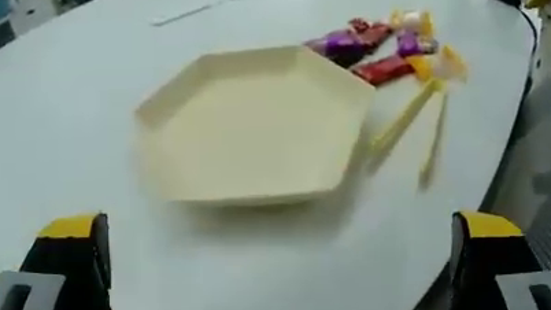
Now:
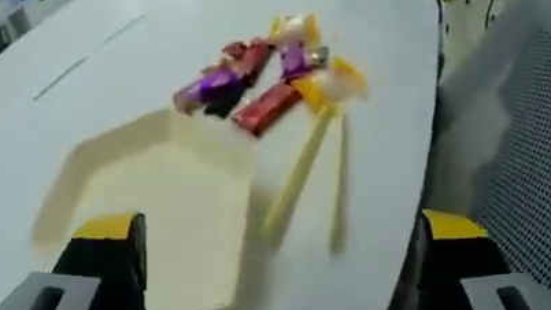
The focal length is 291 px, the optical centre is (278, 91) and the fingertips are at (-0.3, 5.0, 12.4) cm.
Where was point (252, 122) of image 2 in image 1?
[370, 77]
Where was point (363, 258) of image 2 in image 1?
[444, 199]
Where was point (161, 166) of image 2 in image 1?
[281, 89]
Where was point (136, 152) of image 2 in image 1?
[259, 75]
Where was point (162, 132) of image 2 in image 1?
[288, 62]
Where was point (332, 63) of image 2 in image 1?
[441, 51]
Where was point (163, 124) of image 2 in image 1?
[291, 56]
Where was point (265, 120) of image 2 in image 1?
[381, 77]
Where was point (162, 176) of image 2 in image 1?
[281, 96]
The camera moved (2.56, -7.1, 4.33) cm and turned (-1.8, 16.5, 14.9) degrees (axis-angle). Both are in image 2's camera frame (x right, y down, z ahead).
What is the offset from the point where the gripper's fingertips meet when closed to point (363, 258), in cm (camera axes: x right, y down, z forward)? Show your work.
Match in image 1: (444, 199)
Lens distortion: too large to triangulate
Estimated depth ≈ 17.6 cm
Right of the camera ≈ 6.1 cm
Down from the camera ≈ 11.9 cm
Offset = (right, down, depth) - fingertips = (6.1, 11.9, 17.6) - (-0.3, 5.0, 12.4) = (6.4, 6.9, 5.2) cm
Would closing now pinch that exact spot? no
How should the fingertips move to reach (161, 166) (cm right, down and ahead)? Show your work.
Match in image 1: (281, 89)
Lens distortion: too large to triangulate
Estimated depth ≈ 25.5 cm
Right of the camera ≈ -11.2 cm
Down from the camera ≈ 7.1 cm
Offset = (right, down, depth) - fingertips = (-11.2, 7.1, 25.5) - (-0.3, 5.0, 12.4) = (-10.9, 2.1, 13.1) cm
Would closing now pinch that exact spot? no
